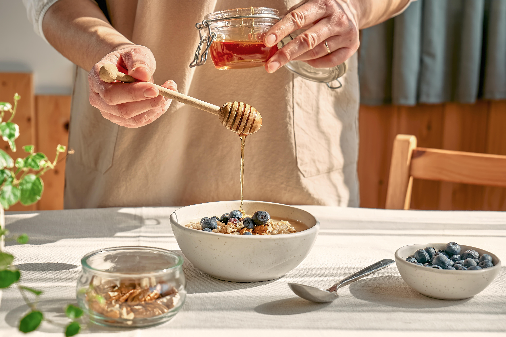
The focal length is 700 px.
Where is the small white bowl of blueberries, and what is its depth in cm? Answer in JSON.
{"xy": [447, 269], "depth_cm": 66.2}
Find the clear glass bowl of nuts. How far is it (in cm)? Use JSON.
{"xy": [131, 285], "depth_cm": 59.0}
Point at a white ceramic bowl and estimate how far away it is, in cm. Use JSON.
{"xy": [241, 246], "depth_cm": 66.4}
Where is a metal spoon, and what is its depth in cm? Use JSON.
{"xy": [333, 289], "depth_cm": 67.2}
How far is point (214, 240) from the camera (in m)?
0.669
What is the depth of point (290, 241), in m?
0.671
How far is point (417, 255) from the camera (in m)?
0.705
